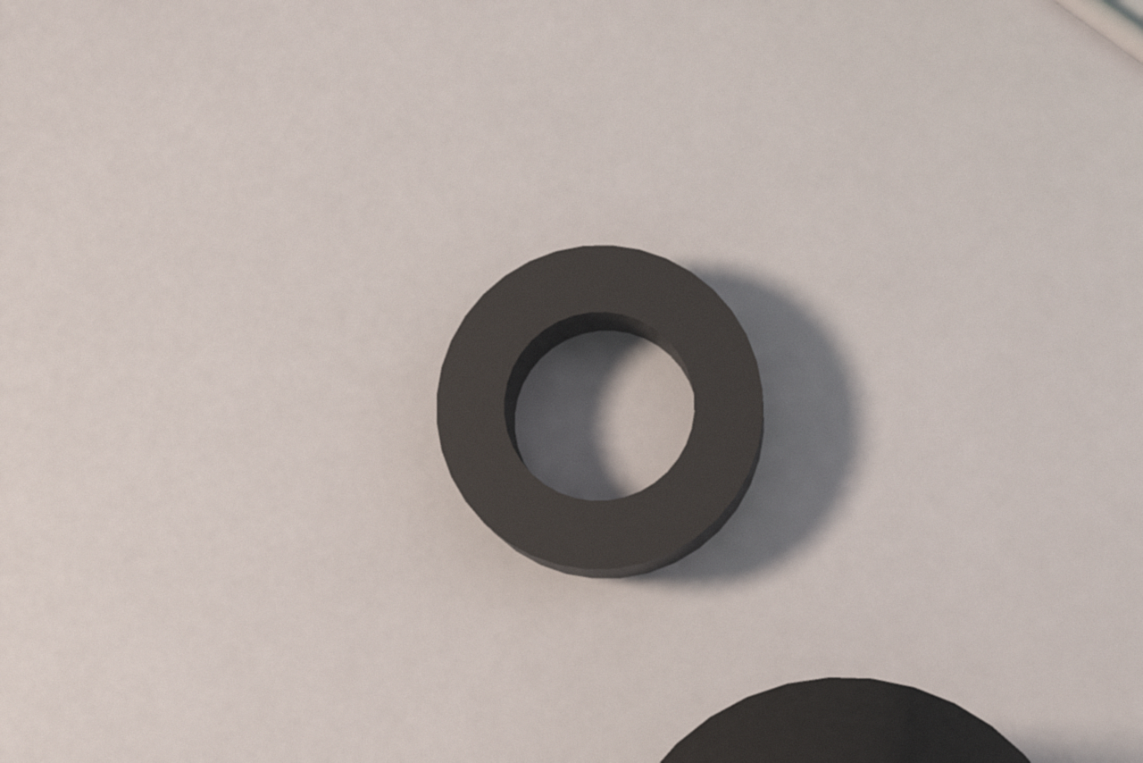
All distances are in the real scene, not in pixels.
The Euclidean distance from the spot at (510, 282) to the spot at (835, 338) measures 59 millimetres.
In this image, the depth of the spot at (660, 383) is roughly 498 millimetres.
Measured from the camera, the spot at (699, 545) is 489 millimetres away.
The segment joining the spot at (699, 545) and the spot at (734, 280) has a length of 47 millimetres.
